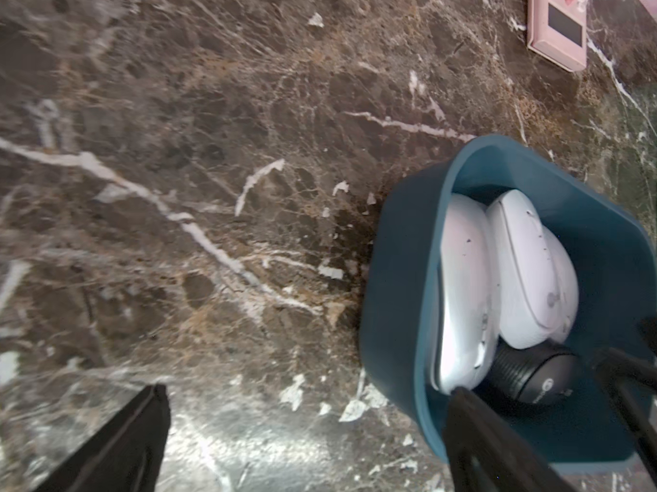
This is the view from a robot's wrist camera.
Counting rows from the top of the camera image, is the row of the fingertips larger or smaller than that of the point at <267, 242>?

Larger

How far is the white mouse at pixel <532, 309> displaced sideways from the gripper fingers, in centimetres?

14.2 centimetres to the right

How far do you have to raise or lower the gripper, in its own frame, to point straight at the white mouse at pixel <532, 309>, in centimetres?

5.0 centimetres down

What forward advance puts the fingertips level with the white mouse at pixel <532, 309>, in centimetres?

About 9.4 centimetres

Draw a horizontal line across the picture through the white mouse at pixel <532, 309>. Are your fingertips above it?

No

